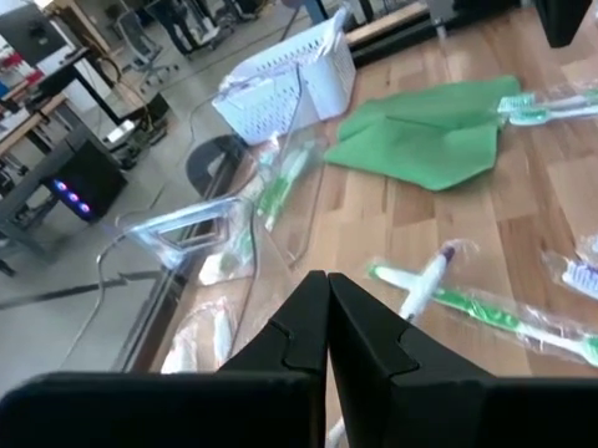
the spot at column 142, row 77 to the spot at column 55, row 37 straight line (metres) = 1.65
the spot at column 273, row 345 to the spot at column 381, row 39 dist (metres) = 0.68
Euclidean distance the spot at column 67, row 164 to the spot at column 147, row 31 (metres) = 3.18
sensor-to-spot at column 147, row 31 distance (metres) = 5.35
